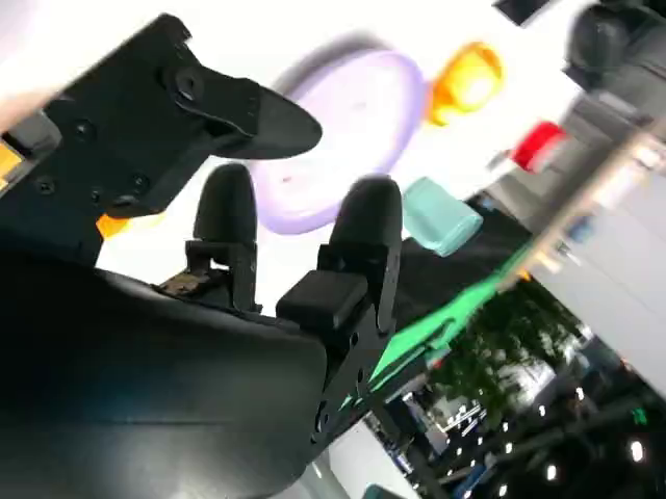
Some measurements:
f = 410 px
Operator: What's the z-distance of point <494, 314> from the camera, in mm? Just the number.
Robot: 3763
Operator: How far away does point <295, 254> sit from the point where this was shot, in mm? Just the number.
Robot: 494
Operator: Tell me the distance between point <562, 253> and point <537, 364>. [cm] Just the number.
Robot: 175.1
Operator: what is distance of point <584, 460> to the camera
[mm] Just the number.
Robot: 3828
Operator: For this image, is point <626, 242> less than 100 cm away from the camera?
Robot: No.
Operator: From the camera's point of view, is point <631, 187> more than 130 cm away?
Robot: Yes.
